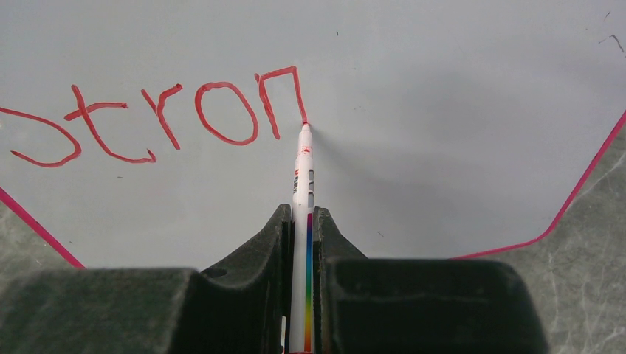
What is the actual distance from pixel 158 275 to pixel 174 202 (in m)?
0.198

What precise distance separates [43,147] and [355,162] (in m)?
0.181

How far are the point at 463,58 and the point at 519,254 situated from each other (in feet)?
0.925

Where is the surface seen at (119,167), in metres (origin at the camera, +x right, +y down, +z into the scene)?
(-0.120, -0.005, 0.191)

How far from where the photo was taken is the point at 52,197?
7.78 inches

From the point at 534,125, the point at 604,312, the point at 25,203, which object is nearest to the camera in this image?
the point at 25,203

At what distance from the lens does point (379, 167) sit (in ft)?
0.735

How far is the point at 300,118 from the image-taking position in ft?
0.618

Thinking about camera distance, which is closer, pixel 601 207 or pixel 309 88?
pixel 309 88

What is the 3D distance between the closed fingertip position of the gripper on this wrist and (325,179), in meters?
0.077

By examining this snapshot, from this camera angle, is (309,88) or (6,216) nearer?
(309,88)

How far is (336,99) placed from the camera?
184mm

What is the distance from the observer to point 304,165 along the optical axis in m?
0.158

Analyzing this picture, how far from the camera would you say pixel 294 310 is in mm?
102

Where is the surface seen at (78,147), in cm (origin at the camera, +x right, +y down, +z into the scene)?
(-13.5, -1.6, 17.8)

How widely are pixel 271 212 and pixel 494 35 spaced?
17.8 cm

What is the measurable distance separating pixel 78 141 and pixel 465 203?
27.6 centimetres

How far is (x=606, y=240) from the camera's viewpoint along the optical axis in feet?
1.225

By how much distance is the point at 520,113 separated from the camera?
21.3 cm

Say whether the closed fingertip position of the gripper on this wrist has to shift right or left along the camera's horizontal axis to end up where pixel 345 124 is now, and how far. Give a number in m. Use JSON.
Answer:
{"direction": "right", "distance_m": 0.022}

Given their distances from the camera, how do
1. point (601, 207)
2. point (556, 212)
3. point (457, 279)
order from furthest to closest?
1. point (601, 207)
2. point (556, 212)
3. point (457, 279)

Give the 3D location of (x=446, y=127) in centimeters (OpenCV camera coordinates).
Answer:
(8.4, -3.2, 21.0)

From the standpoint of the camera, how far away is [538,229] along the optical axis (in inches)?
12.60

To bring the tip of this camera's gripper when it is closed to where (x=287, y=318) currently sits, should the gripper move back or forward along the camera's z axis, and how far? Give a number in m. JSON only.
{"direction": "back", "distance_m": 0.046}

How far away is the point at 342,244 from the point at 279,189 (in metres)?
0.128

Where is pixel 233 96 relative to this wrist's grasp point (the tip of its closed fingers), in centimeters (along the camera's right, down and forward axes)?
(-4.0, -6.1, 2.3)

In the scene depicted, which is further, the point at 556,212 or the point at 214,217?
the point at 556,212
